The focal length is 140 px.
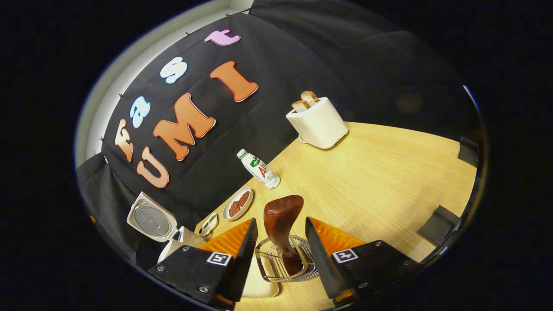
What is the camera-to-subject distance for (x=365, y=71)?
1.514ft

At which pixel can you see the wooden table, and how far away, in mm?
(389, 172), 216 mm

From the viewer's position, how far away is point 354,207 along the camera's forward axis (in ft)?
0.736

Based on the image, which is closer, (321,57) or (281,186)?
(281,186)

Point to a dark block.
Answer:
[436, 217]

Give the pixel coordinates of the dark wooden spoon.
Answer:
[280, 220]

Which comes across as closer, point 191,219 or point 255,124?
point 255,124

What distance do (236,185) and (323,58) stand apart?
1.024 metres

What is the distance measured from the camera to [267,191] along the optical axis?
0.513 m

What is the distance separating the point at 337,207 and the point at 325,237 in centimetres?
18.8

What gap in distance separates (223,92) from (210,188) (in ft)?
2.080

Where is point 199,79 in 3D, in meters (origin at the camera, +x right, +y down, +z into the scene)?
(-0.424, -0.482, 0.543)

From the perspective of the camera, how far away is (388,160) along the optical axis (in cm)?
23.8

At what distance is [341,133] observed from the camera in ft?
1.319

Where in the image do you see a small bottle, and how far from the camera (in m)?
(259,169), 0.460 m

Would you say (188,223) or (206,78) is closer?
(206,78)

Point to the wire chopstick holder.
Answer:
[271,269]

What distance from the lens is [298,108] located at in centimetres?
41.6

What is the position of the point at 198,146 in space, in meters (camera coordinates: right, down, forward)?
(-0.441, -0.076, 0.674)

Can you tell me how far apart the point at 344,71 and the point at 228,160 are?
877 millimetres

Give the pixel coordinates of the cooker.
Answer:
(152, 219)

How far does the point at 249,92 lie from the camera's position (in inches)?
24.94

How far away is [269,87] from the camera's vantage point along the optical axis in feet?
2.100
